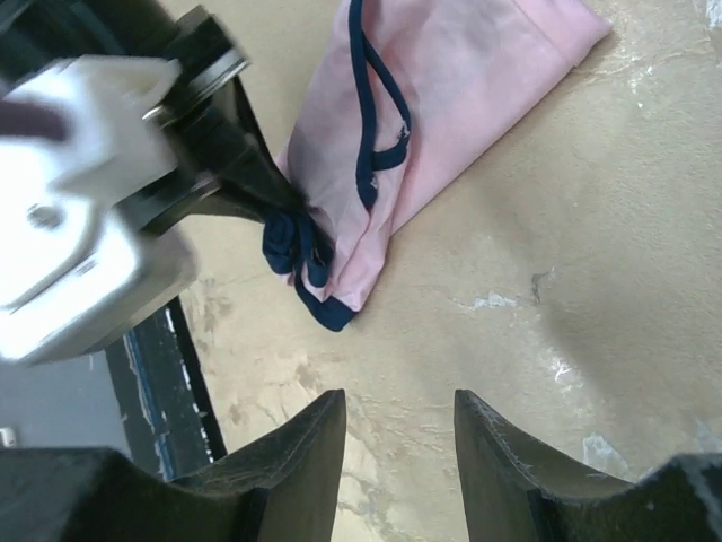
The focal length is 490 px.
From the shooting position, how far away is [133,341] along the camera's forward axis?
0.418 meters

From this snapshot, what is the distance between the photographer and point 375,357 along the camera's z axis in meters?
0.255

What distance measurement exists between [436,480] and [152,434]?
0.265m

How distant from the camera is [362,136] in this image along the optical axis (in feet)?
0.757

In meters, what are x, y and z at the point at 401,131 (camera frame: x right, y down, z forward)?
(0.019, -0.064, 0.225)

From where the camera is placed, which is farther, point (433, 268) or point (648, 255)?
point (433, 268)

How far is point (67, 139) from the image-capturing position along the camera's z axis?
0.102 meters

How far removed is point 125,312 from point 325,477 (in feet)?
0.195

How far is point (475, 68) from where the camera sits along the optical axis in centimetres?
20.9

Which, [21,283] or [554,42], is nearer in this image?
[21,283]

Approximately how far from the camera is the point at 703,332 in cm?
15.6

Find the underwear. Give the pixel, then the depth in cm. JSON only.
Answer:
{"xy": [447, 102], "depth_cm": 21.9}

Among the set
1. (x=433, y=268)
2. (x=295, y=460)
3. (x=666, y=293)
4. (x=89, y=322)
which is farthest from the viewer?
(x=433, y=268)

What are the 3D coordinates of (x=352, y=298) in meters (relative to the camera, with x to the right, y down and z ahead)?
(-0.004, 0.014, 0.251)

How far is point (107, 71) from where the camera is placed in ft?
0.366

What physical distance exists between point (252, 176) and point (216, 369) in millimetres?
187

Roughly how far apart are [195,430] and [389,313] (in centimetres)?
20.4

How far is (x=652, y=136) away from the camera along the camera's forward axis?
0.164 meters
